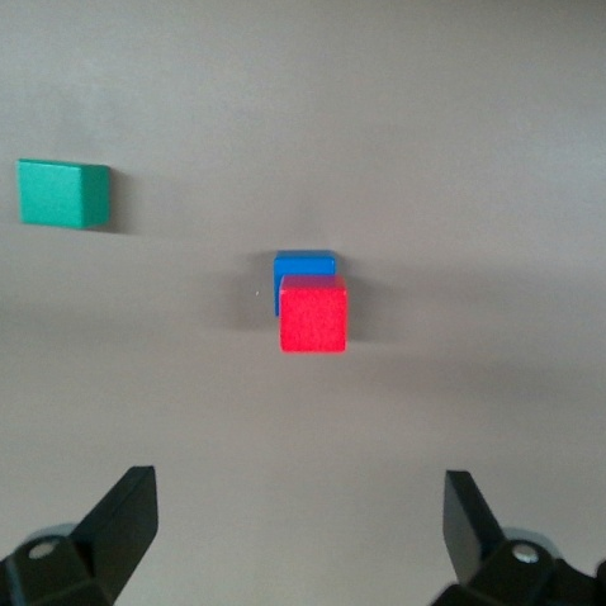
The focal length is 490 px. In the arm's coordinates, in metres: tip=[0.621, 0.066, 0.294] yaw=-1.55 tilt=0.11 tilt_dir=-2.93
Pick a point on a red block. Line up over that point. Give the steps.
Red block: at (313, 302)
Spot straight below the gripper: (314, 329)
Error right in the picture ~ 0.000 m
Error up in the picture ~ 0.020 m
Picture right, in the arm's axes = (cos(yaw), sin(yaw)) = (cos(-1.55), sin(-1.55)) = (0.021, -1.000)
Picture up, in the arm's axes = (-sin(yaw), cos(yaw)) = (1.000, 0.021)
Move = error right * picture right + error up * picture up = 0.000 * (0.021, -1.000) + 0.020 * (1.000, 0.021) = (0.020, 0.000) m
New position = tip + move = (0.621, 0.066) + (0.020, 0.000) = (0.641, 0.066) m
Length of the move = sqrt(0.020**2 + 0.000**2) = 0.02000 m
Lined up before the move (within 0.02 m)? 0.02000 >= 0.02, so no
